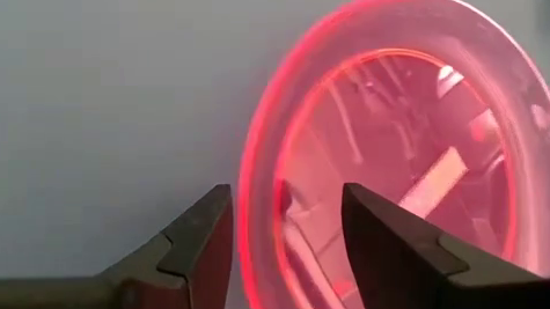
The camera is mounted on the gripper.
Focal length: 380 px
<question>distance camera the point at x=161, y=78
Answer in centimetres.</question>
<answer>10.8 cm</answer>
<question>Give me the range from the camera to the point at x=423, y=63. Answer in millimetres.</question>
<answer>156 mm</answer>
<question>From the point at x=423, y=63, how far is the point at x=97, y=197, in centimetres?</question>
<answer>13.1 cm</answer>
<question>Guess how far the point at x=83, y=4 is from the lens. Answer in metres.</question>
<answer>0.099 m</answer>
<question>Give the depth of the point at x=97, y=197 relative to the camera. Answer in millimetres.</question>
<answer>98 mm</answer>
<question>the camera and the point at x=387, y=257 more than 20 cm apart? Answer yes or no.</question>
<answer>no</answer>
